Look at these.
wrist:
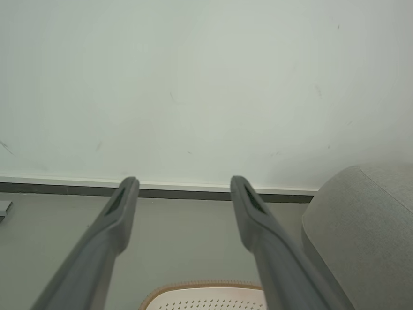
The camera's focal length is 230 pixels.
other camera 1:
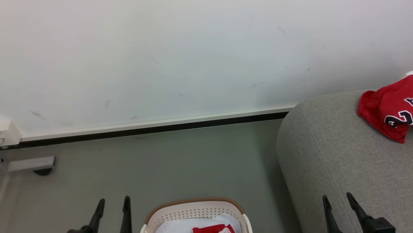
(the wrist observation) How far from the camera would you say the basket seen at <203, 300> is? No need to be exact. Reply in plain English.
The camera is separated from the basket seen at <203, 300> by 17 in.

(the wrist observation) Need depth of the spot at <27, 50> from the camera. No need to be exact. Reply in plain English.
Measured from the camera, the spot at <27, 50> is 20 in away.

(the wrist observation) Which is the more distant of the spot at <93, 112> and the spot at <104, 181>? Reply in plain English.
Of the spot at <93, 112> and the spot at <104, 181>, the more remote from the camera is the spot at <104, 181>.

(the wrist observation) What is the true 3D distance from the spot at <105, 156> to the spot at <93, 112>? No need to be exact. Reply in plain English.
The distance separating the spot at <105, 156> and the spot at <93, 112> is roughly 6 in.

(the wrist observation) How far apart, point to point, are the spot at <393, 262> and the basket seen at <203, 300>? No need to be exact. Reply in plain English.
The Euclidean distance from the spot at <393, 262> to the basket seen at <203, 300> measures 14 in.

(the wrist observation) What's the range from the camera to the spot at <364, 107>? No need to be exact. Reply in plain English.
The spot at <364, 107> is at a depth of 31 in.

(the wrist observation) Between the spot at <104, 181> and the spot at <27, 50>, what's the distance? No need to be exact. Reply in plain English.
The estimated distance from the spot at <27, 50> to the spot at <104, 181> is 17 in.

